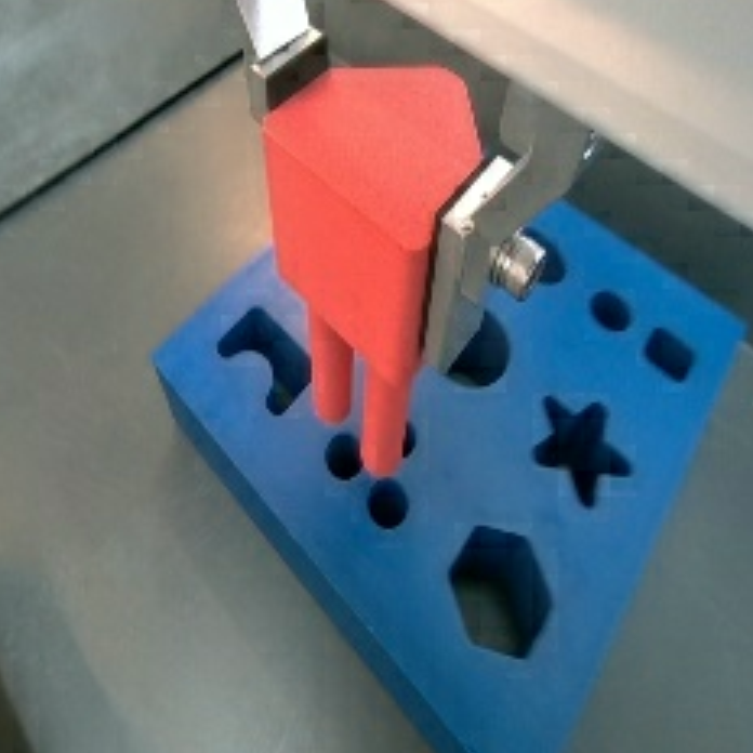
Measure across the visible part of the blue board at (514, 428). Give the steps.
Actual span ≈ 24.6 cm
Endpoints: (313, 588), (692, 288)
Span in pixels = √((692 − 313)² + (588 − 288)²) = 483 px
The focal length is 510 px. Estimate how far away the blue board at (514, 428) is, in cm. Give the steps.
Distance = focal length × actual span ÷ span in pixels = 510 × 24.6 ÷ 483 = 26.0 cm
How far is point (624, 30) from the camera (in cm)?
6.6
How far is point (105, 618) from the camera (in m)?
0.259
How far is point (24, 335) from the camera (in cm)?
34.1
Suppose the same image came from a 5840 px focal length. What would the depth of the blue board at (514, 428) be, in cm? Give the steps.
Distance = focal length × actual span ÷ span in pixels = 5840 × 24.6 ÷ 483 = 297.4 cm
